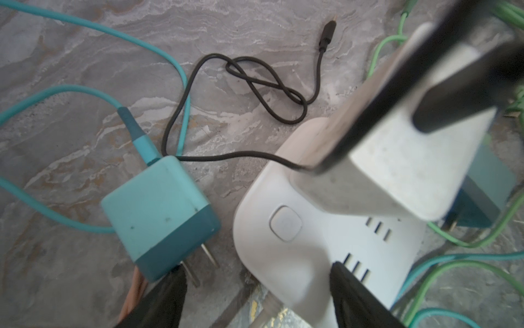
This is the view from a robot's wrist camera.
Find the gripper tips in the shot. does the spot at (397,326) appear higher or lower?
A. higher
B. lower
B. lower
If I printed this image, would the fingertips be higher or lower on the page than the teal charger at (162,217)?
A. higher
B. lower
B. lower
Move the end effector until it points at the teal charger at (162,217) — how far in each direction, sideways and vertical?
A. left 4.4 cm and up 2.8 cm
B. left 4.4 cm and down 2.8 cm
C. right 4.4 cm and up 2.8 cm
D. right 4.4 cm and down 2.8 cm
A. left 4.4 cm and up 2.8 cm
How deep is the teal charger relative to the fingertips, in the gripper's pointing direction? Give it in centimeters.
0.7 cm
